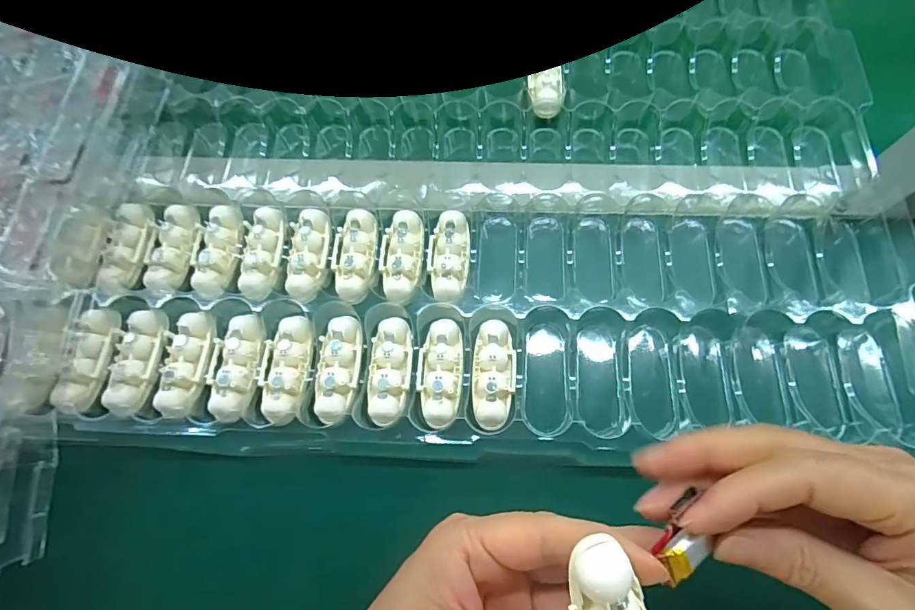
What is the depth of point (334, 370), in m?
0.268
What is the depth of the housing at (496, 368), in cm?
26.9
